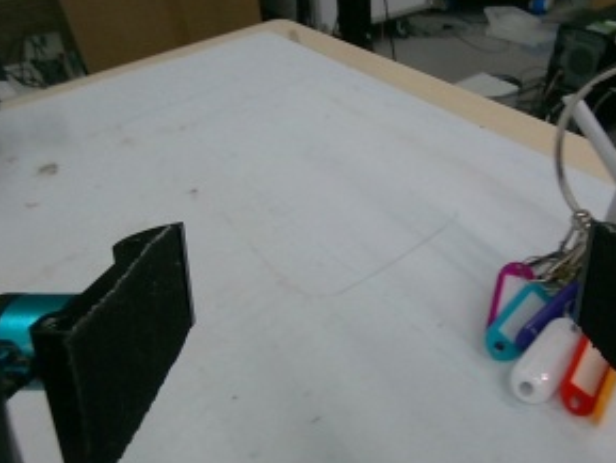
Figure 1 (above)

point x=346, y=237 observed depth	12.7 in
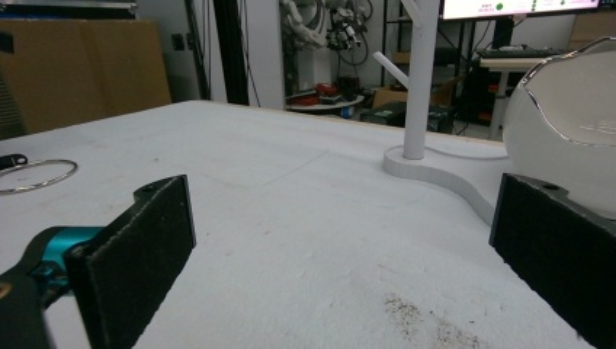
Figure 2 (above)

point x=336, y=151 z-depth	14.4 in
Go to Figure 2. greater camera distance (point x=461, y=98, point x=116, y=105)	point x=461, y=98
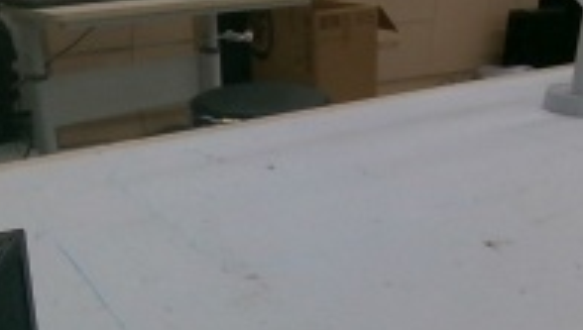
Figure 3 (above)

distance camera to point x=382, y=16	103.4 in
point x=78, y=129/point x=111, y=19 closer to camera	point x=111, y=19
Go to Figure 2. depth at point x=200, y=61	61.8 in
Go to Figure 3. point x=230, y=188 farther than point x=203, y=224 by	2.0 in
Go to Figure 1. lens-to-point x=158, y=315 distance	3.3 in
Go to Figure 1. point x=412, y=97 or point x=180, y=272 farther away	point x=412, y=97
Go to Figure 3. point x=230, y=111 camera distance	52.8 in
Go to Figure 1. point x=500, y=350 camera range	9.3 in
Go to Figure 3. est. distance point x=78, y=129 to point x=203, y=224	72.0 in
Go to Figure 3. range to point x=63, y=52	77.0 in
